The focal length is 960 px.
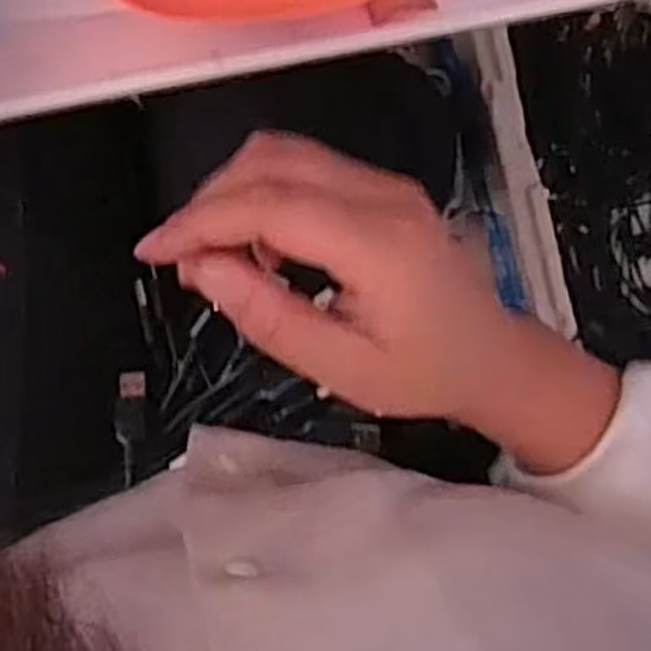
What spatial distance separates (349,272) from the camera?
0.971ft

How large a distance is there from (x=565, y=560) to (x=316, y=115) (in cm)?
49.4

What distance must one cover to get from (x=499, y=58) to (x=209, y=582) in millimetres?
542

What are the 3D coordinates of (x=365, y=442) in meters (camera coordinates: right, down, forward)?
(0.018, 0.049, 0.438)

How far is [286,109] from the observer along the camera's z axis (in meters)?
0.722

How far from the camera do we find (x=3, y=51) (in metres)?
0.364

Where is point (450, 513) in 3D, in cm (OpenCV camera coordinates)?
(4.0, 5.8, 32.1)

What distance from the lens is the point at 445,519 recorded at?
317 mm

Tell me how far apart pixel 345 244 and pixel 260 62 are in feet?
0.395

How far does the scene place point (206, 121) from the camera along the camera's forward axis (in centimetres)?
70.6

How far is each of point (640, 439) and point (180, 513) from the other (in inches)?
6.44

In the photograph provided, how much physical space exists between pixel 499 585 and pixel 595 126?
58.4cm

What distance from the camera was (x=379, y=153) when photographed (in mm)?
752

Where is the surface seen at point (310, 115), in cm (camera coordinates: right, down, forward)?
(-1.2, -16.4, 72.9)

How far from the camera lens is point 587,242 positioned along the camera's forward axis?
0.825 metres

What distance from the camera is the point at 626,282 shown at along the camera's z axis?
0.867 meters

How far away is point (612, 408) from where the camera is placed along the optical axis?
358mm
